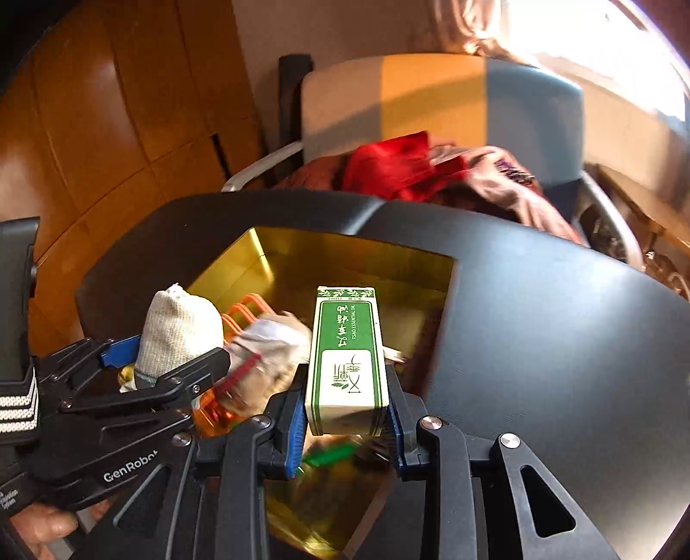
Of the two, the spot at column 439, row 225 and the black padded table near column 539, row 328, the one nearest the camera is the black padded table near column 539, row 328.
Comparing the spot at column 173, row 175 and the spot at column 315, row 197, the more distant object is the spot at column 173, row 175.
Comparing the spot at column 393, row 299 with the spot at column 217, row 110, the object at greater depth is the spot at column 217, row 110.
